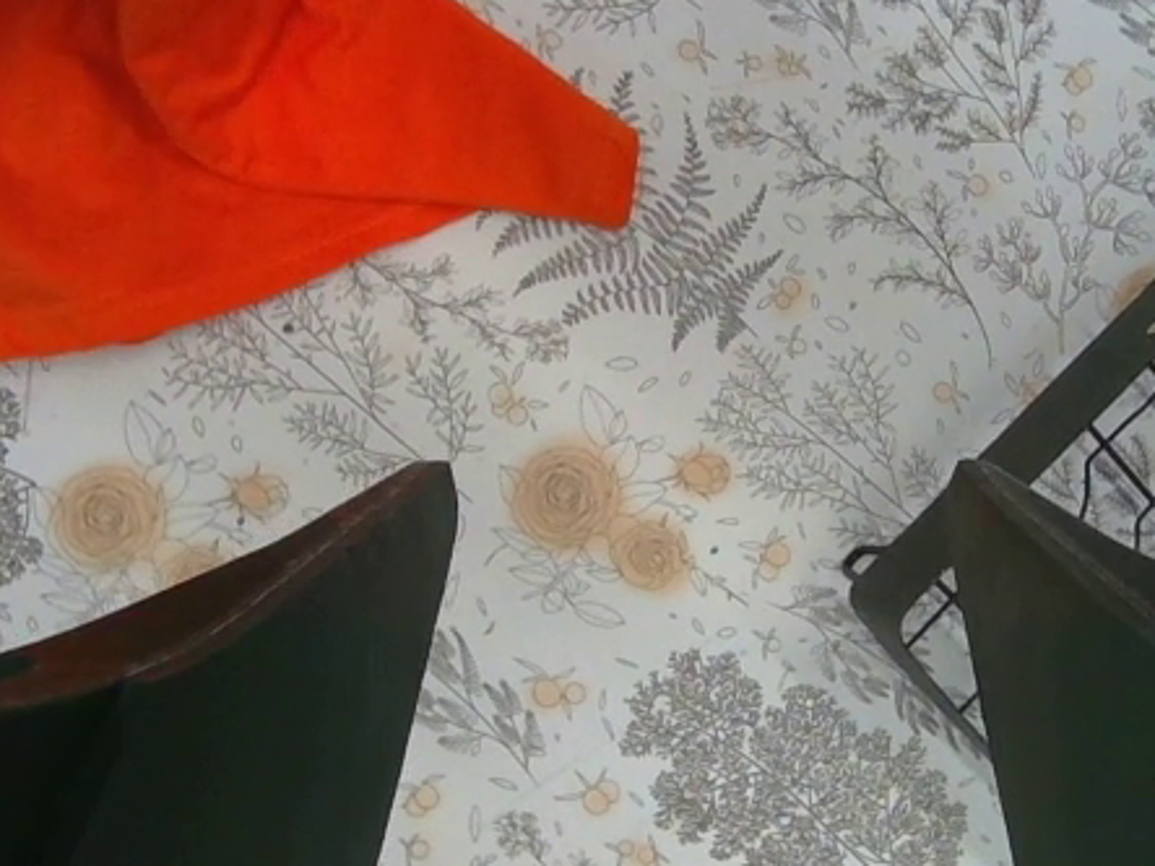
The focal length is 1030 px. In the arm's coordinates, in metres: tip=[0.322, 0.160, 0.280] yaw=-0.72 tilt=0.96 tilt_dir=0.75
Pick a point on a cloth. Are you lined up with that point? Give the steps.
Cloth: pixel (167, 100)
Spot straight below the gripper: (612, 452)
Offset right in the image ≈ -0.161 m
Offset up in the image ≈ 0.125 m
Image right, in the arm's axes = (cos(yaw), sin(yaw)) = (cos(-0.72), sin(-0.72)) = (0.752, -0.659)
Image up, in the arm's axes = (-sin(yaw), cos(yaw)) = (0.659, 0.752)
Move = offset right × image right + offset up × image up = -0.161 × (0.752, -0.659) + 0.125 × (0.659, 0.752) = (-0.039, 0.200) m
New position = tip + move = (0.322, 0.160) + (-0.039, 0.200) = (0.283, 0.360) m
Length of the move = √((-0.039)² + 0.200²) = 0.204 m
Lined up (within 0.02 m)? 0.204 ≥ 0.02, so no
